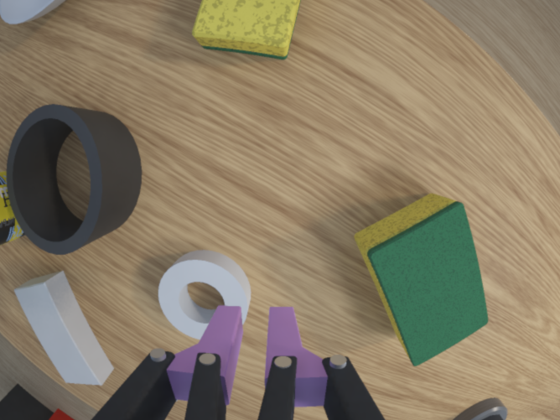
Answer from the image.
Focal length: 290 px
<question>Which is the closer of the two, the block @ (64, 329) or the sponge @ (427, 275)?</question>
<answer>sponge</answer>
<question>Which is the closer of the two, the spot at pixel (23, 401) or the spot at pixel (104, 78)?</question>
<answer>spot at pixel (104, 78)</answer>
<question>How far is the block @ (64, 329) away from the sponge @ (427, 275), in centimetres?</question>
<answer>27.4</answer>
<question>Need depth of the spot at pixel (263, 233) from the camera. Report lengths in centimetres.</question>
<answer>18.8</answer>
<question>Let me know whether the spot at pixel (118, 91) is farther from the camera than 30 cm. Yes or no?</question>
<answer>no</answer>
